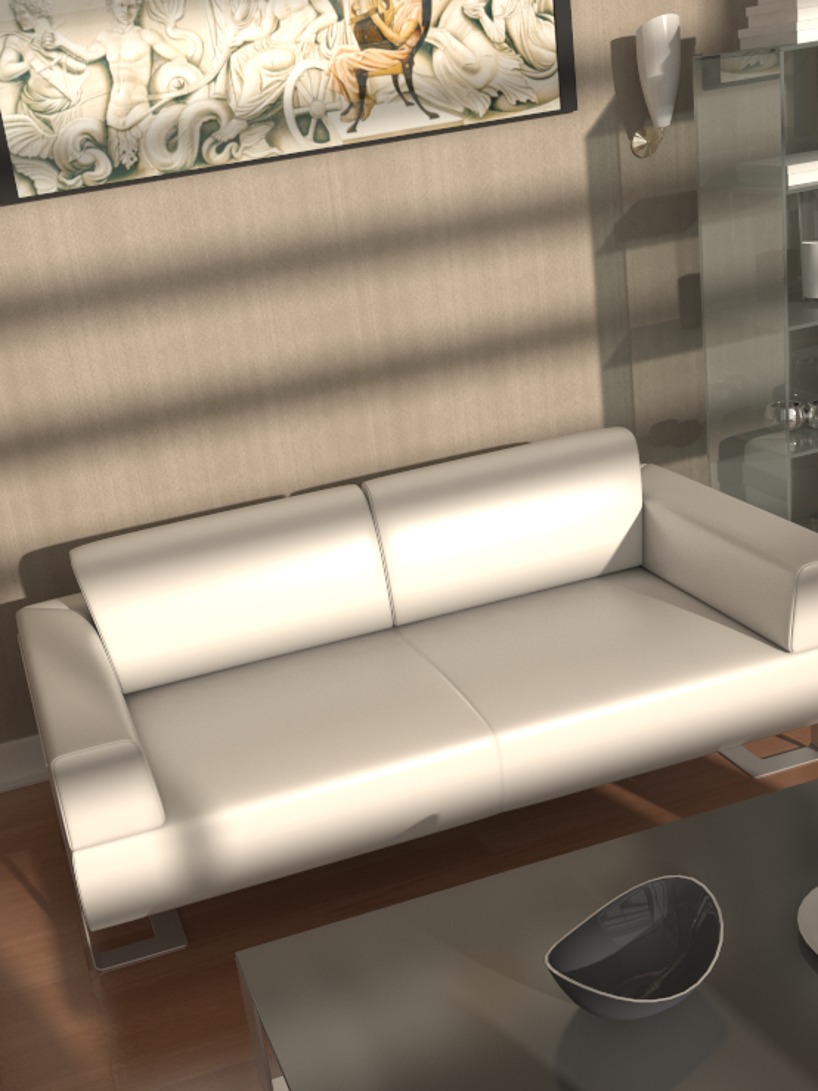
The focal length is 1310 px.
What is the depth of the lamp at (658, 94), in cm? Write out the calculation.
Edge pixels: (658, 16), (653, 153)
True size ~ 36.3 cm
Size in pixels = sqrt((658 - 653)**2 + (153 - 16)**2) = 137 px
Depth = focal length * true size / size in pixels = 1310 * 36.3 / 137 = 347.1 cm
